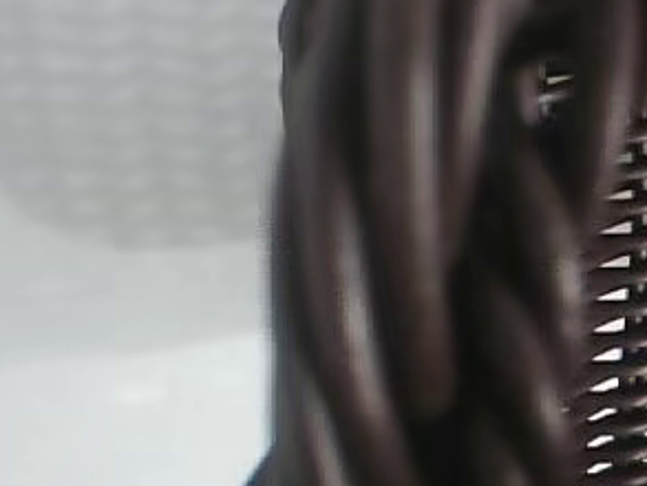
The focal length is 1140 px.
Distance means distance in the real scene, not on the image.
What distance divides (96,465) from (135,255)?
0.160 ft

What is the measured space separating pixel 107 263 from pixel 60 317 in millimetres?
15

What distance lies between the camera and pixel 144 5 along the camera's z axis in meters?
0.23

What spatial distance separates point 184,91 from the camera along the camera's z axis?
0.794ft

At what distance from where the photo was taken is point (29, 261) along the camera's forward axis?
242 mm

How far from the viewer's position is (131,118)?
0.24 meters

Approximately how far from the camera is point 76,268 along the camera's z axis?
24.5 cm

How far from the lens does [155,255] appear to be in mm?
250

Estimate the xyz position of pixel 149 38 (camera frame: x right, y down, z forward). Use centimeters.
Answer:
(-3.6, -4.2, 23.6)

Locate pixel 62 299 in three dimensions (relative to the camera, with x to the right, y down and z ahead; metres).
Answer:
(-0.055, 0.012, 0.246)

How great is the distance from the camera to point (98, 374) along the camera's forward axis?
254mm

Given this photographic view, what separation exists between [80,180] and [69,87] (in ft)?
0.06

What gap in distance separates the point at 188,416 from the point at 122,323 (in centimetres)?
2.8

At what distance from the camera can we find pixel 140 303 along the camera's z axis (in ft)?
0.83

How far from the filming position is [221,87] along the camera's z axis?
0.24 m

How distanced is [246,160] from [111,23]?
4.1 cm

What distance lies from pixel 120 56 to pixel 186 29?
1.5 cm

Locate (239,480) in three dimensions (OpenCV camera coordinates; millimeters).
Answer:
(-19, 56, 273)
